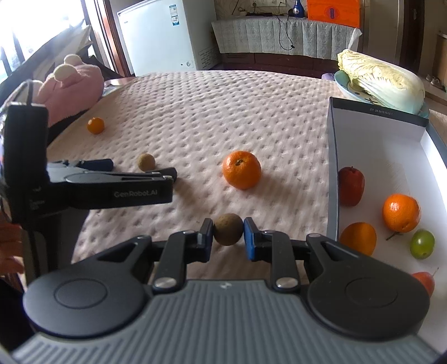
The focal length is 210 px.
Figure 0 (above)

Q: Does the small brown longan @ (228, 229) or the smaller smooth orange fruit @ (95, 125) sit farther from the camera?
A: The smaller smooth orange fruit.
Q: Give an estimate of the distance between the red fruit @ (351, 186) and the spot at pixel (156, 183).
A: 0.163 metres.
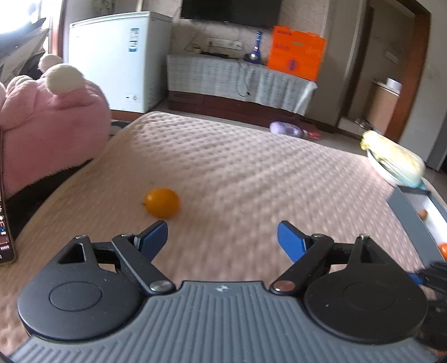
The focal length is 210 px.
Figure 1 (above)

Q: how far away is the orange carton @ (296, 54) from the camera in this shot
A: 1.346 metres.
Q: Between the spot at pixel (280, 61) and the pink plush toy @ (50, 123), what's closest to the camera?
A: The pink plush toy @ (50, 123).
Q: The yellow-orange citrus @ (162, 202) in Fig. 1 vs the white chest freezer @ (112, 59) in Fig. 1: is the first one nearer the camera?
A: Yes.
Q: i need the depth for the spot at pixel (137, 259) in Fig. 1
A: 0.077 metres.
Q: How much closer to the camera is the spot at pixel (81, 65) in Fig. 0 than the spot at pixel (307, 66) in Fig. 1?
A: 0.951 metres.
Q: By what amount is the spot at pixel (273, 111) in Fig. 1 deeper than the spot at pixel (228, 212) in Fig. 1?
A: 1.396 metres.
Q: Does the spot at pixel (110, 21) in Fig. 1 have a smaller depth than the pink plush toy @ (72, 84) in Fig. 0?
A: No.
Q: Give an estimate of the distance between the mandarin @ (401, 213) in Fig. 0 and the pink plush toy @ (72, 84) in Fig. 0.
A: 0.632 metres.
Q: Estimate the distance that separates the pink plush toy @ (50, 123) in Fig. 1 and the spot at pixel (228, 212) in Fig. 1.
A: 0.259 metres.
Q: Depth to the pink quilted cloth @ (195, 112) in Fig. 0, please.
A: 0.339 metres.
